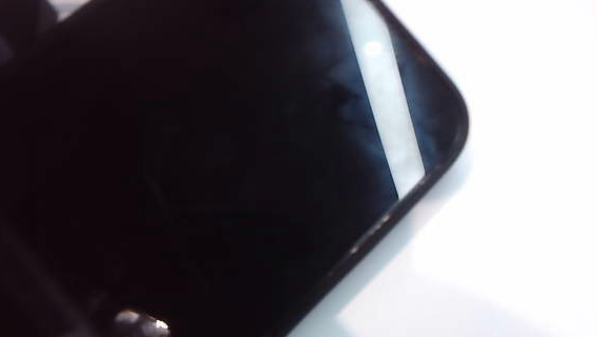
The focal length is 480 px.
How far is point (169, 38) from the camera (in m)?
0.133
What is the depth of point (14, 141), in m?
0.126
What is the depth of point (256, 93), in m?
0.128
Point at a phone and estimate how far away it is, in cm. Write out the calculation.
Pixel: (207, 142)
Edges: (58, 281), (378, 0)
Apparent span = √((378 - 58)² + (281 - 0)²) = 426 px
Real span ≈ 11.0 cm
Distance from the camera = focal length · real span / apparent span = 480 · 11.0 / 426 = 12.4 cm
